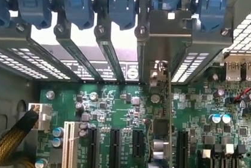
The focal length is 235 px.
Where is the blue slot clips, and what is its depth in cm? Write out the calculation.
Location: (121, 3)
Endpoints: (109, 5), (135, 5)
Size in pixels = 135 - 109 = 26 px
True size ≈ 1.2 cm
Distance from the camera = focal length * true size / size in pixels = 235 * 1.2 / 26 = 10.8 cm
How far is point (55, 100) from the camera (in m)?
0.22
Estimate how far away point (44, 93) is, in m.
0.23
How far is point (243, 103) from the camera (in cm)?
22.1
